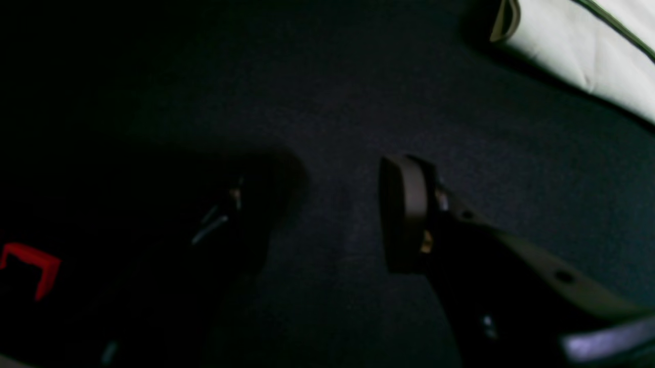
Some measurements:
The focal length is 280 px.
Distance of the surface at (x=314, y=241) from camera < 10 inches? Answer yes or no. yes
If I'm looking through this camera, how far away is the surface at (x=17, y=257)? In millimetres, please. Maybe 129 millimetres.
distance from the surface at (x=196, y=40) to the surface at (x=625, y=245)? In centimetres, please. They're about 27.3 centimetres apart.
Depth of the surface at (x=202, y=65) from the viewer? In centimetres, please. Around 14.7 centimetres.
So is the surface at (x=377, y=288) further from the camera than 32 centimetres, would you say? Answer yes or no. no
